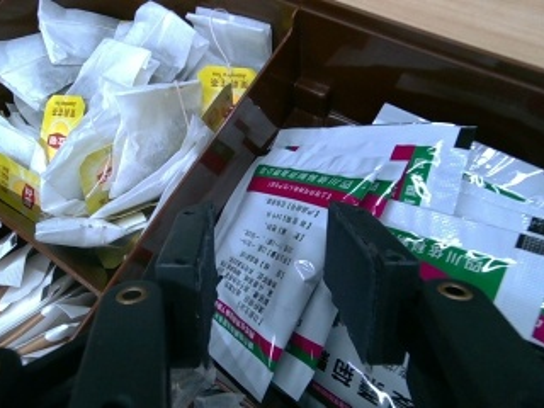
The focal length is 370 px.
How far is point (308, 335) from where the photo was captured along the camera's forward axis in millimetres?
112

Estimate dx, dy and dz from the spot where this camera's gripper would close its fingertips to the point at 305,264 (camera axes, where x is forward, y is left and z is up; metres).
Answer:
(0.007, -0.011, -0.013)

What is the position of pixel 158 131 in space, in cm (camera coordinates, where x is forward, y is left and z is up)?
(14.2, 4.4, 2.8)

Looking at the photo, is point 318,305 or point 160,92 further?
point 160,92

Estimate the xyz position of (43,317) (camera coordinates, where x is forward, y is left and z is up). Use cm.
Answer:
(12.6, 8.2, -4.1)

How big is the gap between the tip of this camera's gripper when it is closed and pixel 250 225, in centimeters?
3.1

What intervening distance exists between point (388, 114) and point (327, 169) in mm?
35

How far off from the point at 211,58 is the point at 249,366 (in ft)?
0.42

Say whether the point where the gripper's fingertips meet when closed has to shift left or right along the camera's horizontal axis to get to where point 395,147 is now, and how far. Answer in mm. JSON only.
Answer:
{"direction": "right", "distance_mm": 45}

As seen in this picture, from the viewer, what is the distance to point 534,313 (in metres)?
0.10

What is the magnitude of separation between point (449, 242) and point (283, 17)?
103 mm

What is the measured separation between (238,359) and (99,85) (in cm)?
11.0

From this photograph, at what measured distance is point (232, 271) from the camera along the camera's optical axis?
133 millimetres

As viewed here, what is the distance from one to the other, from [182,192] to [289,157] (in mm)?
51

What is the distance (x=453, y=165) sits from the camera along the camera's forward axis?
12.5cm

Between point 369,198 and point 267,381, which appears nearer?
point 267,381

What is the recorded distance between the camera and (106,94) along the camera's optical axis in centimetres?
13.3

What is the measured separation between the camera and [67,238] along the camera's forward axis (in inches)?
4.88

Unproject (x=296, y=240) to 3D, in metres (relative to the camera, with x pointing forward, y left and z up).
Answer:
(0.127, -0.008, -0.012)

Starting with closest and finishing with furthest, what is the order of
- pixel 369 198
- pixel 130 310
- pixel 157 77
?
pixel 130 310 → pixel 369 198 → pixel 157 77

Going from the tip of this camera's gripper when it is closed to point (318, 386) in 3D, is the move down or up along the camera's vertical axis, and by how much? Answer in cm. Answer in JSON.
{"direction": "down", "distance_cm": 5.2}

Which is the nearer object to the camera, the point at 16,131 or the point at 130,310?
the point at 130,310

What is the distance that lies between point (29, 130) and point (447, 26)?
21.6cm

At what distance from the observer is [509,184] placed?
0.13m

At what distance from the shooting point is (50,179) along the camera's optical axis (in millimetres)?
126

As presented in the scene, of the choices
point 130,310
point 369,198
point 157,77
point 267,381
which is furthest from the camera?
point 157,77

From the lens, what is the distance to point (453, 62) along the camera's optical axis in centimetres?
12.6
